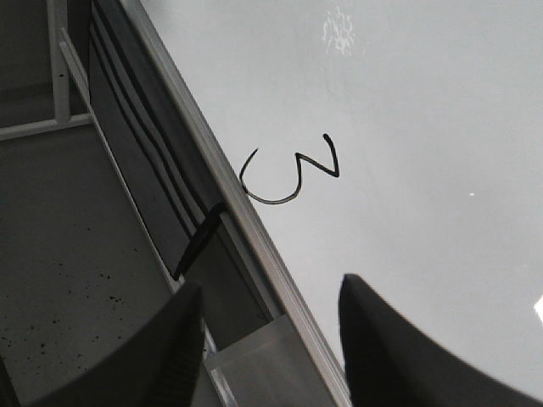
Question: Relative to where the hand is now, is the whiteboard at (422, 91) left or right?
Answer: Right

Question: Report the distance the whiteboard lies ahead of the fingertips along the gripper's heading. Give it in cm.
Answer: 21.5 cm

Question: Which direction, up or down in its own view, must the hand go to point right at the whiteboard?
Answer: Up

